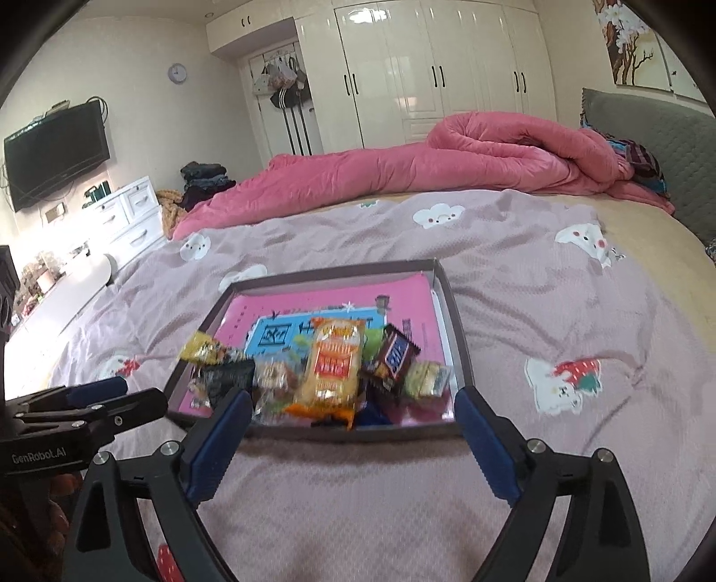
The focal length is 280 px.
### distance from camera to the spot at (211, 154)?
Approximately 2140 millimeters.

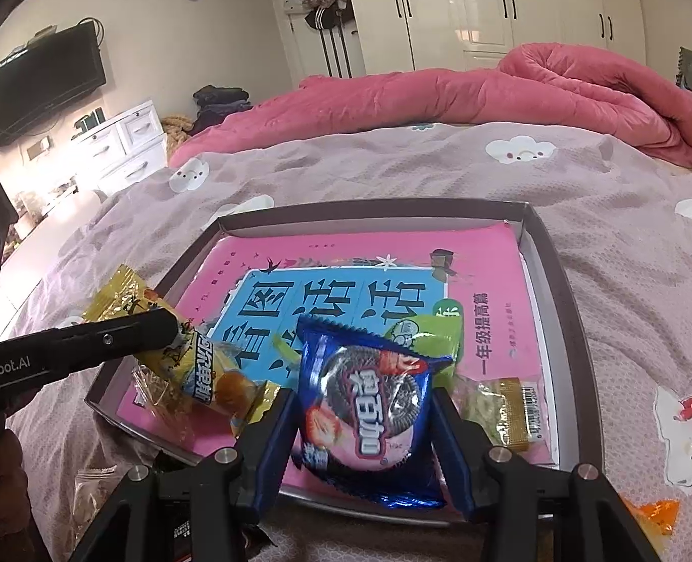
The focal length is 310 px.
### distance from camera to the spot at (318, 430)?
Approximately 99 millimeters.

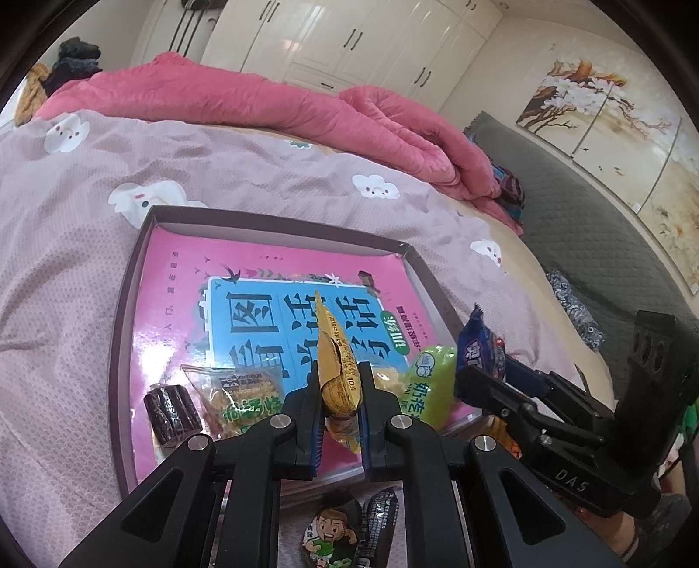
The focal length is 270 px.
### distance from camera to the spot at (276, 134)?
Approximately 542 millimeters.

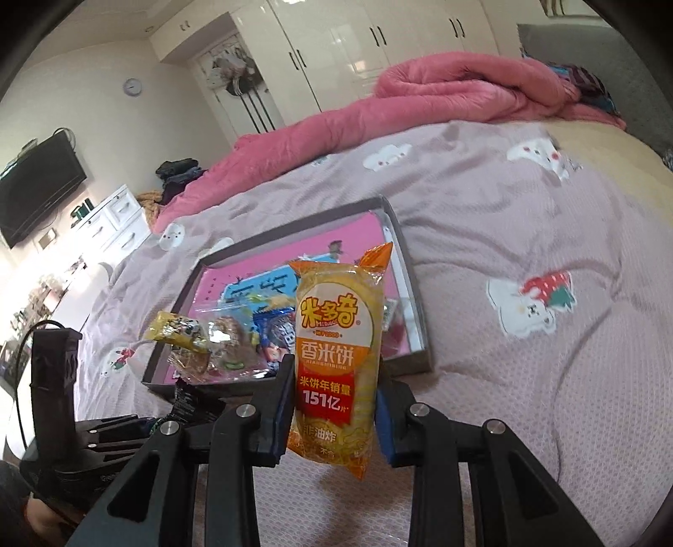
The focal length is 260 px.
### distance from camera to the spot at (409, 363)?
Approximately 163 millimeters.

